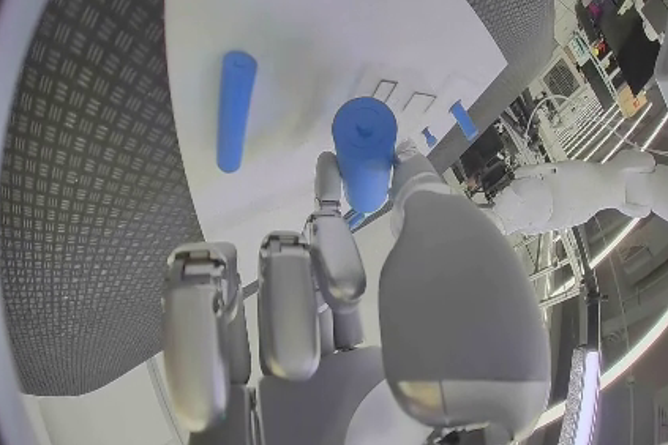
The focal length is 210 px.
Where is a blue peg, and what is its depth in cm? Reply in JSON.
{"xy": [236, 108], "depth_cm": 7.4}
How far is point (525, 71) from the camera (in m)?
0.360
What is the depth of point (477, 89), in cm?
26.9
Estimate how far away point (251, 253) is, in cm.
22.9
